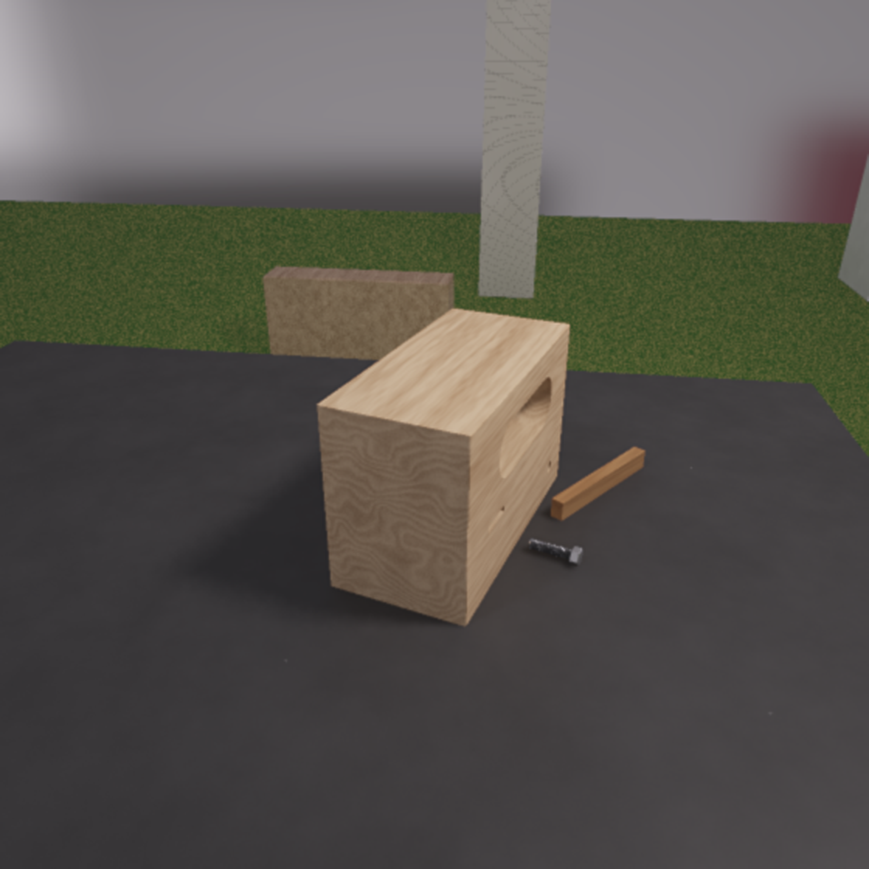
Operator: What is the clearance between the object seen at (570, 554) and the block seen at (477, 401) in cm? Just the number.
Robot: 0.9
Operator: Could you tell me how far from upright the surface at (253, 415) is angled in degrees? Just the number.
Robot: 90
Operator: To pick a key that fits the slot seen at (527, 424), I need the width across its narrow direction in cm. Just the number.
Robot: 3.3
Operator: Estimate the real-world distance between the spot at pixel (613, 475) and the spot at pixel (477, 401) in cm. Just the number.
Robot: 17.1
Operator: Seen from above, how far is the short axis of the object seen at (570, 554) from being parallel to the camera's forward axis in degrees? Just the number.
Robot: 27
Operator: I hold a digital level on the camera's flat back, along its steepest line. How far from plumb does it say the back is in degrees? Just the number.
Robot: 27
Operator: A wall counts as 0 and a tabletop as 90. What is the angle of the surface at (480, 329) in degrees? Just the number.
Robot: 90
